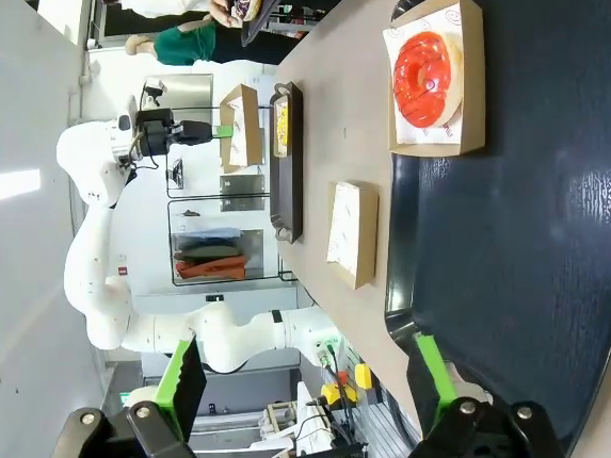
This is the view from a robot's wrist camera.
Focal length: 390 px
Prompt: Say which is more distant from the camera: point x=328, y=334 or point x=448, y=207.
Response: point x=328, y=334

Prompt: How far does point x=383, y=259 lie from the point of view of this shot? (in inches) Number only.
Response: 19.7

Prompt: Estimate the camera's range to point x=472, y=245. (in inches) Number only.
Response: 12.6

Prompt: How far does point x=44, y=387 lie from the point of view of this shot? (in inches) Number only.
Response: 95.6

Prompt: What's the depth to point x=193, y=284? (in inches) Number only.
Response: 167.7

